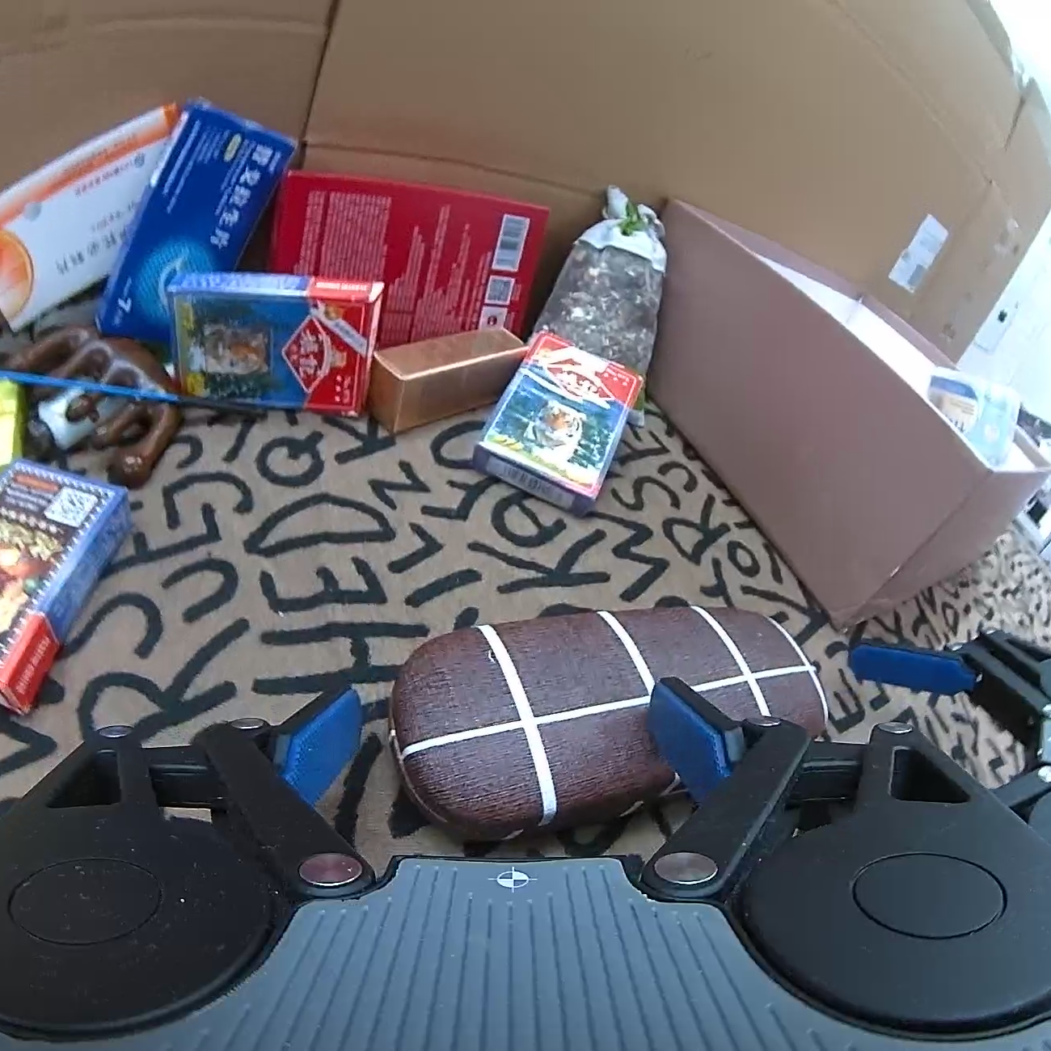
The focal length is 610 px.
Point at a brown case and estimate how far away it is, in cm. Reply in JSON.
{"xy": [605, 712], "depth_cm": 14.6}
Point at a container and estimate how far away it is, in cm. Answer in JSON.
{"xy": [831, 452], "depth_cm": 26.6}
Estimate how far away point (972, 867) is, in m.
0.049
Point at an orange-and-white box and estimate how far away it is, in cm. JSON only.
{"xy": [54, 217], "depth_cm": 17.7}
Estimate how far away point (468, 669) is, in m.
0.151
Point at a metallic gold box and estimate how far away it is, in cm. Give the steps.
Pixel: (448, 379)
Edges: (438, 337), (454, 416)
Apparent size = √((454 - 438)² + (416 - 337)²) = 81 px
True size ≈ 3.8 cm
Distance = focal length · true size / apparent size = 610 · 3.8 / 81 = 28.6 cm
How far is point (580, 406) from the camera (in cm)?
28.5
